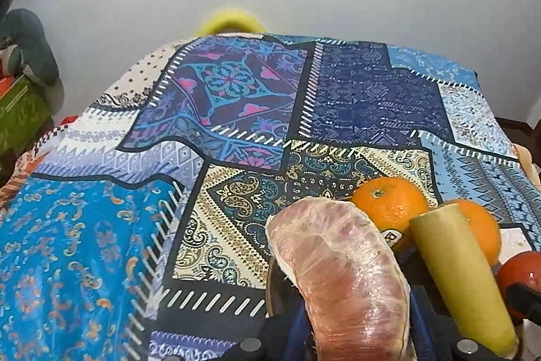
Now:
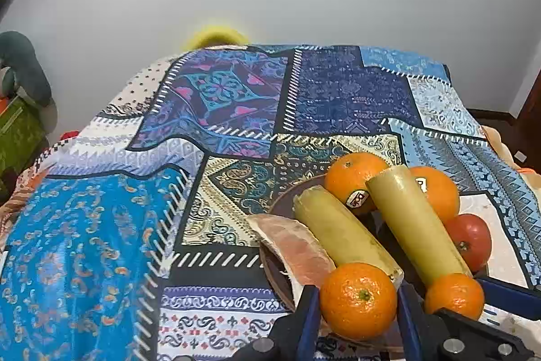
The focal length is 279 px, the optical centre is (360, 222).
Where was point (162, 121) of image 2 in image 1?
[158, 117]
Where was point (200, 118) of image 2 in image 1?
[202, 116]
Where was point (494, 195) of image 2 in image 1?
[528, 230]
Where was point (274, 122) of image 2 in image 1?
[288, 125]
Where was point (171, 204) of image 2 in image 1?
[161, 226]
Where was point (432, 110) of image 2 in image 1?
[464, 123]
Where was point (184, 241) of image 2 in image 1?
[175, 274]
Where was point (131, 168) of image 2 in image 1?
[120, 173]
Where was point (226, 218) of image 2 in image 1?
[225, 247]
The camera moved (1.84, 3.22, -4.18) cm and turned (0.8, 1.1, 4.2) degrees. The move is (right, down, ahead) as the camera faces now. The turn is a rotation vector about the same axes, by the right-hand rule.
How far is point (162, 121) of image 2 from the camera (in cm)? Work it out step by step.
Same point in image 1: (158, 117)
Lens distortion: too large to triangulate
Depth by eye ~ 26.3 cm
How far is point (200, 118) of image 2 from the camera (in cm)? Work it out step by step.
Same point in image 1: (202, 116)
Lens distortion: too large to triangulate
Depth by eye ~ 28.4 cm
